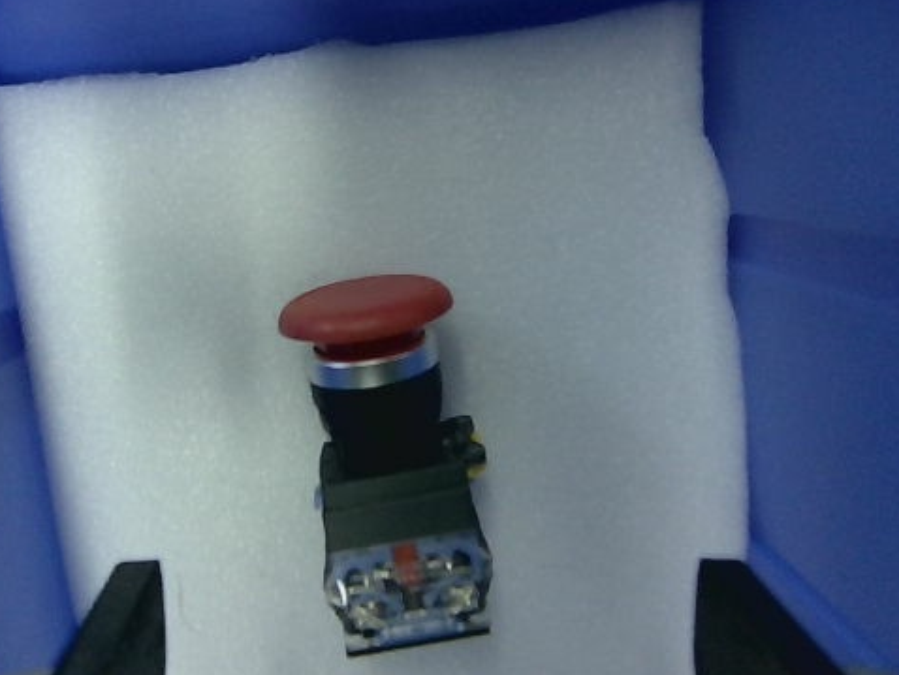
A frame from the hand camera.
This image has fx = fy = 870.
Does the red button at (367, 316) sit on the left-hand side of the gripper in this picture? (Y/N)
Y
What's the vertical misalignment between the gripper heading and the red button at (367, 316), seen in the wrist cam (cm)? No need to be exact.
4 cm up
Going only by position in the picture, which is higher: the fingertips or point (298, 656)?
the fingertips
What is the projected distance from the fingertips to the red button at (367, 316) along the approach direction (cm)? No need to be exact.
~2 cm
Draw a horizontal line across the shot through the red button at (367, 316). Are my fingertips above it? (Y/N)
N
